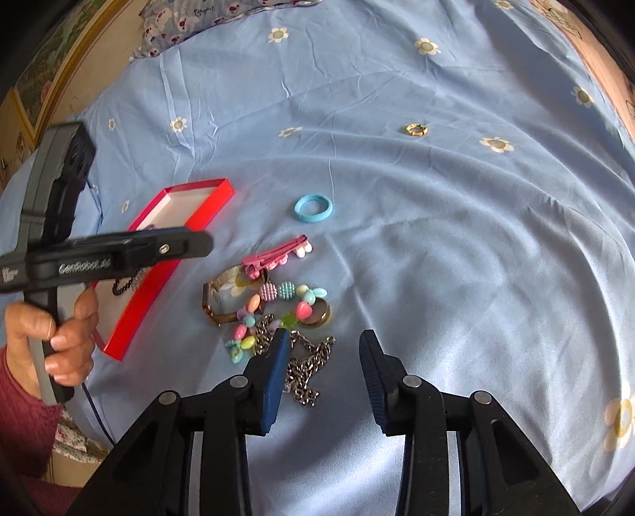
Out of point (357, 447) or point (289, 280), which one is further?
point (289, 280)

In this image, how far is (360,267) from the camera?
173mm

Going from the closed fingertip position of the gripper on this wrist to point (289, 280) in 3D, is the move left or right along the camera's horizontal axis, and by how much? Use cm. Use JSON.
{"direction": "left", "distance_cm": 2.6}

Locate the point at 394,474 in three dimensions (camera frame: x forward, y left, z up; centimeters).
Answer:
(8.3, -3.4, -9.7)

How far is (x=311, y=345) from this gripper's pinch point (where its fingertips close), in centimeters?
2.1

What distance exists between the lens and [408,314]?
0.135m

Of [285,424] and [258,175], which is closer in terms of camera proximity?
[285,424]

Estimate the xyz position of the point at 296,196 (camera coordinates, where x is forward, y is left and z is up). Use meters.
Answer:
(0.256, 0.028, 0.083)

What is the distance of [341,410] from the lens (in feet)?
0.371

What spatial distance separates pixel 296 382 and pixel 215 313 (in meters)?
0.091

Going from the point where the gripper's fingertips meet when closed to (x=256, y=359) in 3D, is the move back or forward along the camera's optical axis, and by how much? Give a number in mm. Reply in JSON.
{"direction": "back", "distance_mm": 41}

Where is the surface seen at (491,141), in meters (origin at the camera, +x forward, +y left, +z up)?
(0.223, -0.216, 0.168)

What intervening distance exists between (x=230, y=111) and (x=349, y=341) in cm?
55.8

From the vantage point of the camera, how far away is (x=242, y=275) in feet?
0.706

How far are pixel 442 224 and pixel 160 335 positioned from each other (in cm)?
27.2

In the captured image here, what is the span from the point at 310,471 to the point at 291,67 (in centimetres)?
61.5

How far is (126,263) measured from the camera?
0.098 m

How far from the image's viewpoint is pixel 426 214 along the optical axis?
0.594 ft

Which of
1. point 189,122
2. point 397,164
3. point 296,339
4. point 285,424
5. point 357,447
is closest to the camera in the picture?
point 357,447

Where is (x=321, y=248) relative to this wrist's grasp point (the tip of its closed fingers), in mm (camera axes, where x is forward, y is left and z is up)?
(69, 2, 56)

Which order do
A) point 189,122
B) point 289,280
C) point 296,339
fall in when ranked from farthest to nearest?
point 189,122 → point 289,280 → point 296,339

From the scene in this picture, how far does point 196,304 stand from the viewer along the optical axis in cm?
20.7

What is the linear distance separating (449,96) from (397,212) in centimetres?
31.4

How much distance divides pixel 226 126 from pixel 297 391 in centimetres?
55.8

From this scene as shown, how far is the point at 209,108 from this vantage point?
1.455 ft

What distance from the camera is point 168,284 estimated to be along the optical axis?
0.245m

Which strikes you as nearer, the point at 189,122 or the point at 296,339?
the point at 296,339
